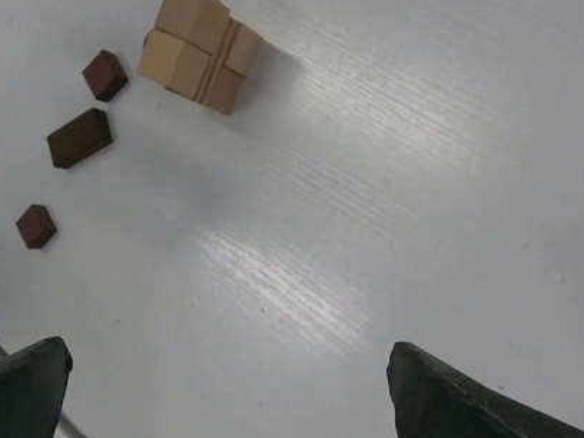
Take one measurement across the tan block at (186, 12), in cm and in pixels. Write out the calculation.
Real size: about 4.2 cm
Edges: (163, 2), (224, 30)
Size in pixels = sqrt((224 - 163)^2 + (30 - 2)^2) = 67 px
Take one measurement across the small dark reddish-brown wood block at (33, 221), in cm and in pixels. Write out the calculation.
Real size: about 3.5 cm
Edges: (27, 209), (44, 243)
Size in pixels = sqrt((44 - 27)^2 + (243 - 209)^2) = 38 px
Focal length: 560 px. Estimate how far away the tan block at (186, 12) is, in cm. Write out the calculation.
Distance from the camera = focal length * real size / size in pixels = 560 * 4.2 / 67 = 35.1 cm
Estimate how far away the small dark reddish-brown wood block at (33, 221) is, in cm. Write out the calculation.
Distance from the camera = focal length * real size / size in pixels = 560 * 3.5 / 38 = 51.6 cm
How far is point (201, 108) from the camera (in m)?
0.43
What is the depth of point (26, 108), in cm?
52.2
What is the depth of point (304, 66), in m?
0.39
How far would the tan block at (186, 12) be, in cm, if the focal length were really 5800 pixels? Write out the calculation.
Distance from the camera = focal length * real size / size in pixels = 5800 * 4.2 / 67 = 363.6 cm
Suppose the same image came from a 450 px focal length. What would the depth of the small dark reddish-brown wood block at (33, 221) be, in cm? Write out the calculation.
Distance from the camera = focal length * real size / size in pixels = 450 * 3.5 / 38 = 41.4 cm
